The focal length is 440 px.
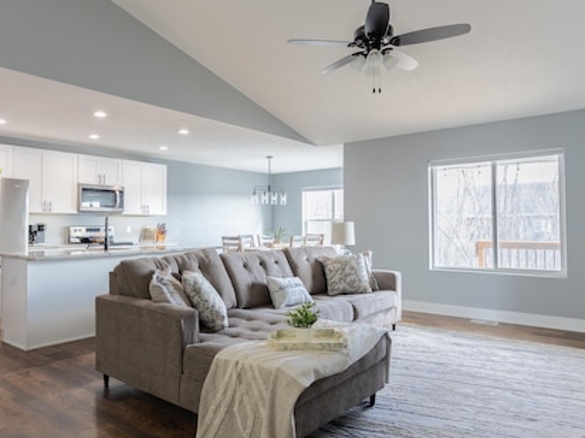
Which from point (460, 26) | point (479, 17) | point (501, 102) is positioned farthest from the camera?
point (501, 102)

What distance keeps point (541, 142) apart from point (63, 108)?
17.8 feet

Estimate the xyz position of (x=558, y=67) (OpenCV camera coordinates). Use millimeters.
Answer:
(2495, -1438, 4337)

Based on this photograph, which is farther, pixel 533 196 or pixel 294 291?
pixel 533 196

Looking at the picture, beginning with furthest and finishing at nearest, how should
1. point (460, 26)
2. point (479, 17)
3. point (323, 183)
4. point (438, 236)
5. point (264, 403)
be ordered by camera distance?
point (323, 183)
point (438, 236)
point (479, 17)
point (460, 26)
point (264, 403)

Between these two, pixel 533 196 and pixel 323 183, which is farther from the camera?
pixel 323 183

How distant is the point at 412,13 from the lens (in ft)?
12.2

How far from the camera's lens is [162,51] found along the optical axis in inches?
184

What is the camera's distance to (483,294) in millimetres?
5769

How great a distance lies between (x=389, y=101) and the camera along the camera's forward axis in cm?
534

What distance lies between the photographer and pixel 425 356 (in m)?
4.11

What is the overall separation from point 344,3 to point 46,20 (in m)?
2.58

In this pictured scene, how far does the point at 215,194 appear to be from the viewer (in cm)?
930

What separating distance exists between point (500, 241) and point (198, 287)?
4291 millimetres

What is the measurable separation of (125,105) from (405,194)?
3898mm

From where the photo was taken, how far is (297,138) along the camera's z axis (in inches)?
258

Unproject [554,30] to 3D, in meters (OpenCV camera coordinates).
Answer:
(2.15, -1.57, 3.79)

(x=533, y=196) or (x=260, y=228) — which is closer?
(x=533, y=196)

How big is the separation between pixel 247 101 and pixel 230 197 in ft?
13.9

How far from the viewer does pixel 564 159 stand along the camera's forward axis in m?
5.28

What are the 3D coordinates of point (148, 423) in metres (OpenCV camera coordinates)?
(-0.88, 1.24, 2.68)

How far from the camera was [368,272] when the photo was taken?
16.2 ft

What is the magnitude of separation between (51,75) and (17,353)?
2.55 m
